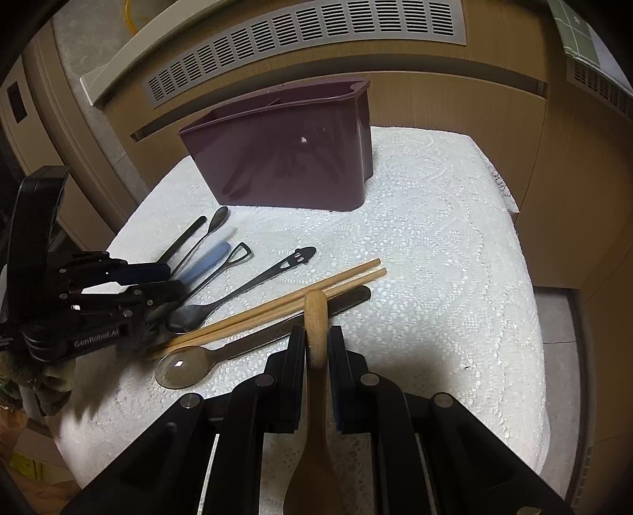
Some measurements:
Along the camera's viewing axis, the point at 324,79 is 11.5 in out.
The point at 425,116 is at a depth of 11.7 in.
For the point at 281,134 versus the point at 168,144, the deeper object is the point at 168,144.
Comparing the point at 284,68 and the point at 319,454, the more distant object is the point at 284,68.
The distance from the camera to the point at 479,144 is 11.6 in.
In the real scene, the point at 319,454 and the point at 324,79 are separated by 16.9 in, point to point.
